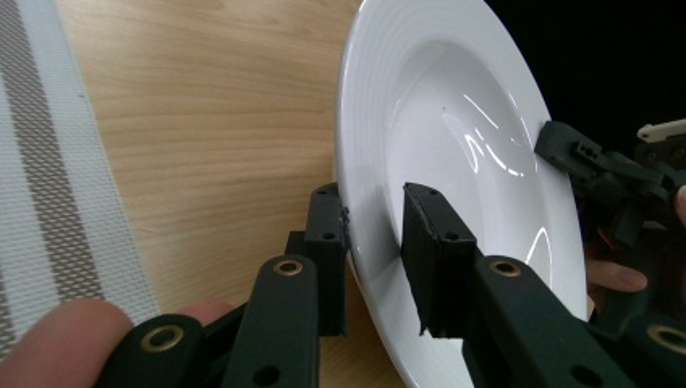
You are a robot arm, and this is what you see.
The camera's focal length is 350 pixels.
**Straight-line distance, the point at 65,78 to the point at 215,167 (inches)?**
3 in

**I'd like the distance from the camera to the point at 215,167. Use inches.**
7 in

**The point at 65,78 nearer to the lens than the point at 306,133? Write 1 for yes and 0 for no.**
1

